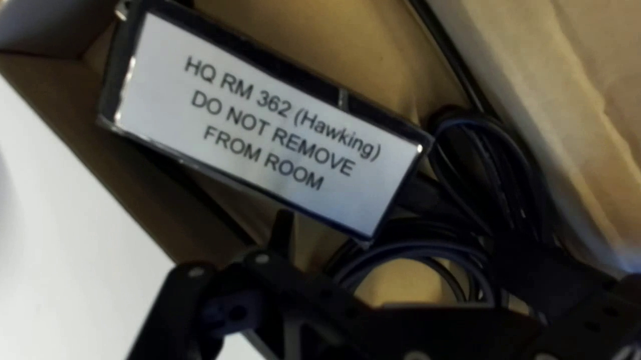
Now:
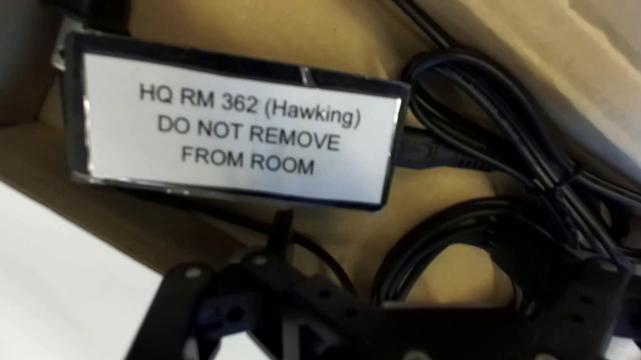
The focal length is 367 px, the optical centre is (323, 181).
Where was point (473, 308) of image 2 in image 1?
on the gripper
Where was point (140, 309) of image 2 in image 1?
[156, 286]
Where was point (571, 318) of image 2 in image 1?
on the gripper
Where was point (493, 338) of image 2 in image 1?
on the gripper
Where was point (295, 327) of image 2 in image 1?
on the gripper
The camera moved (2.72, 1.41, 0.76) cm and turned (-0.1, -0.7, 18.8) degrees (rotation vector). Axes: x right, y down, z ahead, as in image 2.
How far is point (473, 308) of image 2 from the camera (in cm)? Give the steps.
Same point in image 1: it moves with the camera, so can't triangulate
Depth ≈ 9.7 cm
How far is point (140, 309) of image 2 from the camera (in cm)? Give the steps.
Same point in image 1: (156, 286)
Lens distortion: small
Without the rotation = (156, 286) rotated by (0.1, 0.7, -18.8) degrees = (204, 332)
Disparity in x = 204 - 140 = 64 px
Pixels from centre = 204 - 323 = -119 px
Depth = (focal length × move right - pixels from centre × move ahead) / disparity = (367 × 2.72 - (-119) × 0.76) / 64 = (998.24 - (-90.44)) / 64 = 1088.68 / 64 = 17.0 cm
